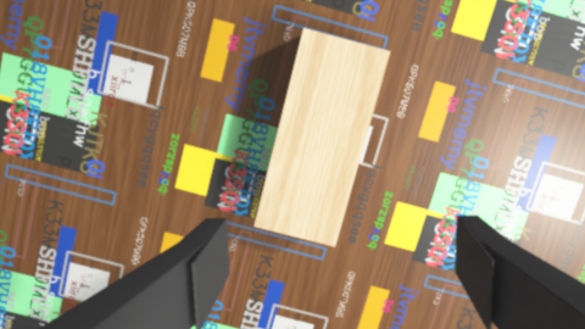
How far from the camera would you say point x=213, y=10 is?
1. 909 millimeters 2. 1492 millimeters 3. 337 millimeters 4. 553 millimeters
3

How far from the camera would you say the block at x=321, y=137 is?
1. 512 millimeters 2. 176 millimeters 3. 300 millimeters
3

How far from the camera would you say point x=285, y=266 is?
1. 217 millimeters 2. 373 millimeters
2

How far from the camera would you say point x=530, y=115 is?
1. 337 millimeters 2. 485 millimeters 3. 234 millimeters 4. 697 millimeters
1

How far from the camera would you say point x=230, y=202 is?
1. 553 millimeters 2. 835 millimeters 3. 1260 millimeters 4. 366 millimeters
4

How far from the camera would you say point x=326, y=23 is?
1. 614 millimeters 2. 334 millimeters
2

